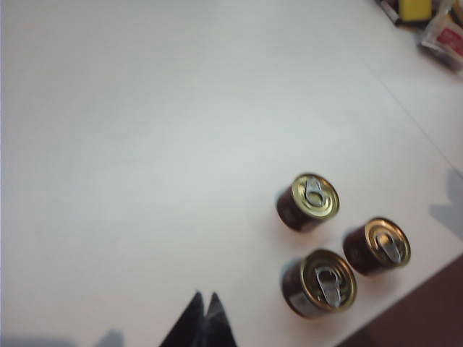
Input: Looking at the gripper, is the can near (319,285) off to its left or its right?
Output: Right.
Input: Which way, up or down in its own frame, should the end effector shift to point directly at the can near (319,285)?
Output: Down.
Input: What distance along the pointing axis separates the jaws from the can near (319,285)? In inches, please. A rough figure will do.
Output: 5 inches.
